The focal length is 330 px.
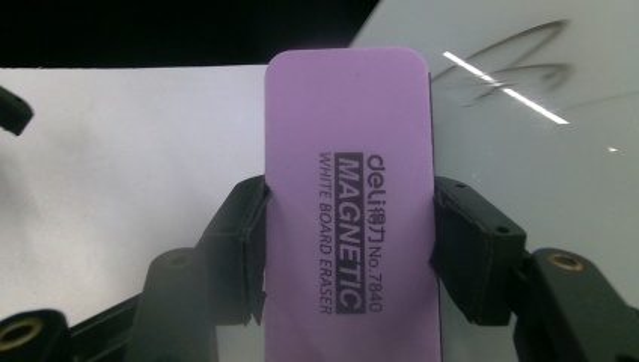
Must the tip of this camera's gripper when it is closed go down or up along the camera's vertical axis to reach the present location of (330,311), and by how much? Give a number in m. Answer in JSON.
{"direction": "down", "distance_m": 0.028}

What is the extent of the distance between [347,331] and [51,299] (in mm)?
194

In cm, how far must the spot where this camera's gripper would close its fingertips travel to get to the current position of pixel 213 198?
19.2

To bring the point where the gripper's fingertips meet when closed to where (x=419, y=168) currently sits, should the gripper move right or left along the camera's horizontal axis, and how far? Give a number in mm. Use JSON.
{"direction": "right", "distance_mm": 18}

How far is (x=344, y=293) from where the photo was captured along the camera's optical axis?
0.283ft

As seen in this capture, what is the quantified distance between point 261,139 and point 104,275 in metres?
0.194

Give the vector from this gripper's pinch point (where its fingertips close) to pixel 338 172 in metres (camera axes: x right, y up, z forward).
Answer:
(-0.004, 0.009, -0.025)

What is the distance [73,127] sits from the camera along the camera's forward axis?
0.286m

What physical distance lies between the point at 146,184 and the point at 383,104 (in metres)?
0.238

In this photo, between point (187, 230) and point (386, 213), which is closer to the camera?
point (386, 213)

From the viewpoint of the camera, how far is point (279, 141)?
9.1cm

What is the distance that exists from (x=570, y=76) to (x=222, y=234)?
5.04 inches

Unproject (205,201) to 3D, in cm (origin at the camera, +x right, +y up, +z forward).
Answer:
(-9.4, -1.7, 27.2)

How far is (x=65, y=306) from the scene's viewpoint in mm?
188

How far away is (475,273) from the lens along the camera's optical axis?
2.74 inches

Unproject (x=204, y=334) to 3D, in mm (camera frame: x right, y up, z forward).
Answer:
(-17, -23, 48)

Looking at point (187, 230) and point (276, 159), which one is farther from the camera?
point (187, 230)

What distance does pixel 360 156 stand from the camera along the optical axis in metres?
0.088

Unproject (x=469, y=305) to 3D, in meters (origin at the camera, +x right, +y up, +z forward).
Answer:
(0.033, -0.028, 0.072)

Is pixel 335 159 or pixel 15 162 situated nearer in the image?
pixel 335 159

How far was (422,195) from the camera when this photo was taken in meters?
0.086

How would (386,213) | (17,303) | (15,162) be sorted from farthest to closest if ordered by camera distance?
(15,162) > (17,303) > (386,213)

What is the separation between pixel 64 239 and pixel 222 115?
19.5 cm

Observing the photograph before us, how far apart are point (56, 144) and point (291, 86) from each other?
0.273 meters

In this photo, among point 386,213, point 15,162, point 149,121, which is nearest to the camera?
point 386,213

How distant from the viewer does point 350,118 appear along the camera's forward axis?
0.090 meters

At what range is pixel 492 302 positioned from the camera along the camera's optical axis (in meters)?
0.069
